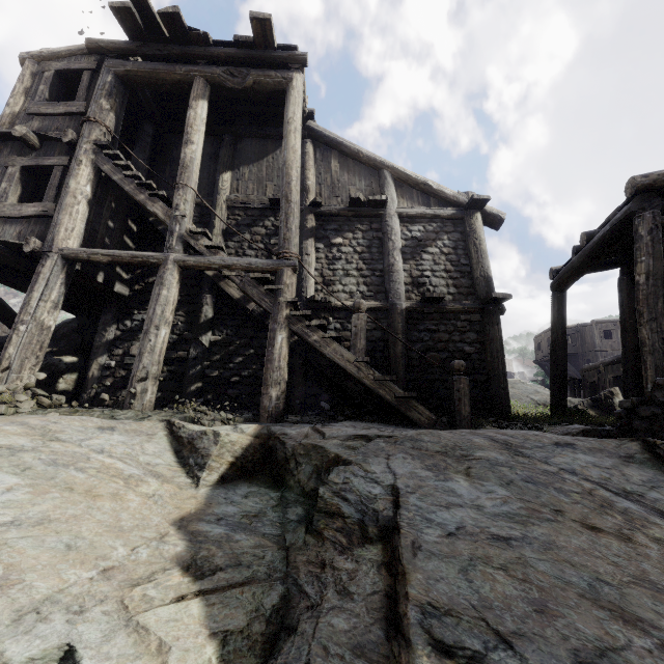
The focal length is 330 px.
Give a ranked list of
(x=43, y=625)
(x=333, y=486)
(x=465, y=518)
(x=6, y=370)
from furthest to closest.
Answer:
(x=6, y=370)
(x=333, y=486)
(x=465, y=518)
(x=43, y=625)

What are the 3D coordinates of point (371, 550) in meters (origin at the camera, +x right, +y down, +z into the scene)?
(0.35, 1.92, 2.92)

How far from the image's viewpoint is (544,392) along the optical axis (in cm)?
1623

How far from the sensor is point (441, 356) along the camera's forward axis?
8.39m

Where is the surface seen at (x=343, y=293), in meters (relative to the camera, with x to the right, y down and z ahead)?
(0.32, -1.04, 8.88)

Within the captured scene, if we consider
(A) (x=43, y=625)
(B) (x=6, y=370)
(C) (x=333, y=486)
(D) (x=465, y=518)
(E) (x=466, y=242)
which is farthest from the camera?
(E) (x=466, y=242)

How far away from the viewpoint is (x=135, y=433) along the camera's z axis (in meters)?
4.18

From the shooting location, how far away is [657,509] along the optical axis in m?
2.74

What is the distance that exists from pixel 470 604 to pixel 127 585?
92.9 inches

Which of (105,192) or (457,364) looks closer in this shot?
(457,364)

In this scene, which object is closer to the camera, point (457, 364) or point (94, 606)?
point (94, 606)

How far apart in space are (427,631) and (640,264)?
7.99 meters

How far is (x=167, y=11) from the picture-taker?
281 inches

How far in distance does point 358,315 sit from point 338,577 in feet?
14.3

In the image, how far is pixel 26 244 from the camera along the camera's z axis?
6.53 meters

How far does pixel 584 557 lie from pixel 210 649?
2.62 m

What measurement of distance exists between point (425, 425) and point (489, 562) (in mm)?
3540

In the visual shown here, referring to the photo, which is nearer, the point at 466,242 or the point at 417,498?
the point at 417,498

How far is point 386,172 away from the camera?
9.85 m

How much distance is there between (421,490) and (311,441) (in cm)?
154

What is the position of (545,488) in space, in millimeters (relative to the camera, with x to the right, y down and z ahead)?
(1914, 1402, 2980)

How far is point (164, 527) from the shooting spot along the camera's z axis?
301cm

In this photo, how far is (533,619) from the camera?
197 cm
